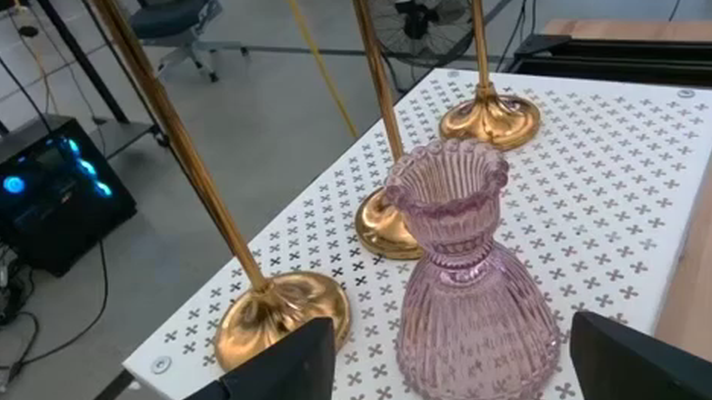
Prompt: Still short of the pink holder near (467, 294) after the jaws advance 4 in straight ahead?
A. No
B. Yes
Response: A

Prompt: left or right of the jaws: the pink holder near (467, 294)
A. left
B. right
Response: B

